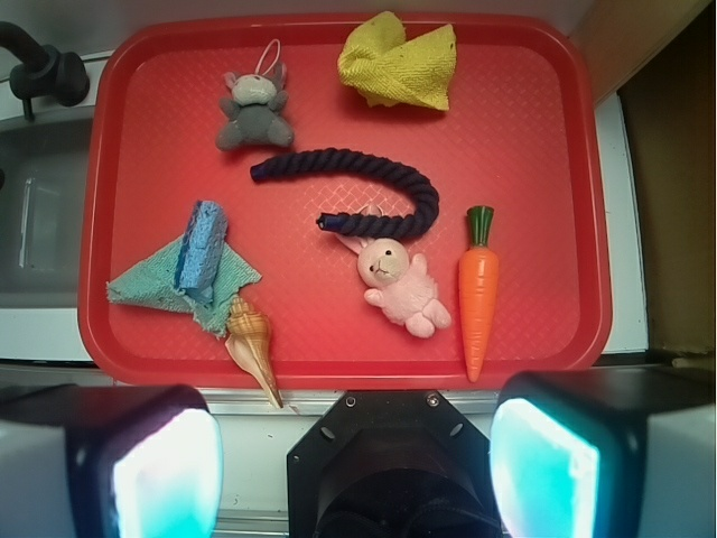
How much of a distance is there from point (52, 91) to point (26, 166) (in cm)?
7.4

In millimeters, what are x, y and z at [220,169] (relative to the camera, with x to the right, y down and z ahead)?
(-99, -86, 302)

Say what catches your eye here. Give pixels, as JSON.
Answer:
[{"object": "navy rope", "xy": [381, 165]}]

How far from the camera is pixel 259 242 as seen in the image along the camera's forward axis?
29.5 cm

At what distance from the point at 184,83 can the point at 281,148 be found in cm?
10.8

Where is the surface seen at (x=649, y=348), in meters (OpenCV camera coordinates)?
(0.257, 0.061, 0.287)

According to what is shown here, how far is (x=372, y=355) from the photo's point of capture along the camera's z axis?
0.285 metres

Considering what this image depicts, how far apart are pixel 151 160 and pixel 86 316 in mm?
137

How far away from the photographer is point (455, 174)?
0.297m

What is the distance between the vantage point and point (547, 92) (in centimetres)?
30.4

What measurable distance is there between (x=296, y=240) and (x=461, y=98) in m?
0.182

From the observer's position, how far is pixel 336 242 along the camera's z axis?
293mm

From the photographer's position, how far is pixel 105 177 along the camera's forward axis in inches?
11.65

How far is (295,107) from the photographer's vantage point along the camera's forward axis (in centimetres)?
30.5

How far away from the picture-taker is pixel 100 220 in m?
0.290
